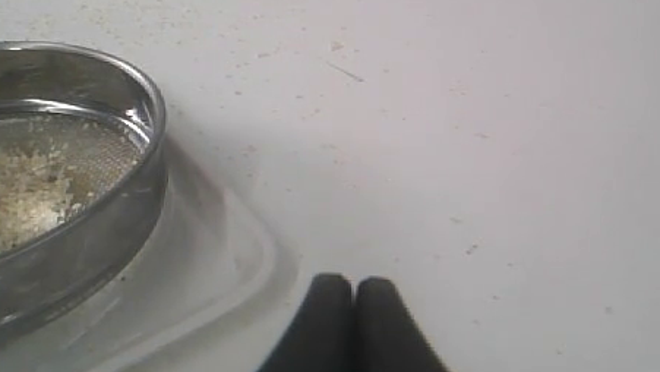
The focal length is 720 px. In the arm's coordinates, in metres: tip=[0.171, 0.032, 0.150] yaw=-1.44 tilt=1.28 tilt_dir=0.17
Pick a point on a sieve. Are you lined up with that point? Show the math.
Sieve: at (18, 196)
Spot straight below the gripper: below the image
Gap right in the image: about -0.186 m
Gap up in the image: about 0.205 m
Image right, in the arm's axes = (cos(yaw), sin(yaw)) = (cos(-1.44), sin(-1.44)) = (0.130, -0.991)
Image up, in the arm's axes = (-sin(yaw), cos(yaw)) = (0.991, 0.130)
Move = gap right * image right + gap up * image up = -0.186 * (0.130, -0.991) + 0.205 * (0.991, 0.130) = (0.179, 0.211) m
New position = tip + move = (0.171, 0.032) + (0.179, 0.211) = (0.350, 0.243) m
Length of the move = sqrt(0.179^2 + 0.211^2) = 0.277 m
Lined up (within 0.02 m)? 0.277 >= 0.02, so no
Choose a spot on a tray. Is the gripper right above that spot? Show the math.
Tray: at (180, 290)
Spot straight below the gripper: below the image
Gap right in the image: about -0.099 m
Gap up in the image: about 0.155 m
Image right, in the arm's axes = (cos(yaw), sin(yaw)) = (cos(-1.44), sin(-1.44)) = (0.130, -0.991)
Image up, in the arm's axes = (-sin(yaw), cos(yaw)) = (0.991, 0.130)
Move = gap right * image right + gap up * image up = -0.099 * (0.130, -0.991) + 0.155 * (0.991, 0.130) = (0.141, 0.118) m
New position = tip + move = (0.171, 0.032) + (0.141, 0.118) = (0.312, 0.150) m
Length of the move = sqrt(0.141^2 + 0.118^2) = 0.184 m
Lined up (within 0.02 m)? 0.184 >= 0.02, so no
